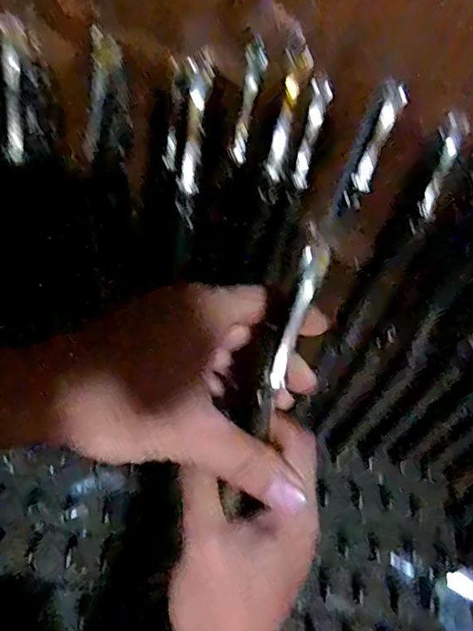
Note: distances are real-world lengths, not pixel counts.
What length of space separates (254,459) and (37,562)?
521 mm

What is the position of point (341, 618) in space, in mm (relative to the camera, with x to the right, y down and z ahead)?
(132, 381, 651)

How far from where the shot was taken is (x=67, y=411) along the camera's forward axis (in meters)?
0.214

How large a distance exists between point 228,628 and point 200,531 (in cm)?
5.4

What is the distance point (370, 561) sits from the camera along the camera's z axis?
678mm

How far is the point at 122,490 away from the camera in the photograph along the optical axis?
0.673 meters

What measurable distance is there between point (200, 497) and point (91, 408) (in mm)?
90

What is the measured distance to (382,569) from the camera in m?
0.675

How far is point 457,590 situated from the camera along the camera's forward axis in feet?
2.166

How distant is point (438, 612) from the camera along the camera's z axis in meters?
0.648

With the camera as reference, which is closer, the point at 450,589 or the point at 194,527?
the point at 194,527

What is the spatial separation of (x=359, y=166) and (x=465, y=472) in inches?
20.86

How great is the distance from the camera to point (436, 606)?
0.651m

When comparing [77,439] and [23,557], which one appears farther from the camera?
[23,557]

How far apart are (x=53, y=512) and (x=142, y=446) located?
20.13 inches

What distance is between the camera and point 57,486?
66.4cm

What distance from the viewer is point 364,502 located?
0.701m

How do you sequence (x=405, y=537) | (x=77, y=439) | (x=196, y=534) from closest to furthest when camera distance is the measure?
1. (x=77, y=439)
2. (x=196, y=534)
3. (x=405, y=537)

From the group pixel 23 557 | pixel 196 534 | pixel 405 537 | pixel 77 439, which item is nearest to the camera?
pixel 77 439

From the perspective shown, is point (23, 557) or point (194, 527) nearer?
point (194, 527)

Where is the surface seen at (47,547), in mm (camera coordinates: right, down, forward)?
(-230, 284, 629)

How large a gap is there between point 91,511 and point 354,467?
1.159 ft

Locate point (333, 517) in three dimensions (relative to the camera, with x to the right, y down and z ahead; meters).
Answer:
(0.130, 0.270, 0.695)
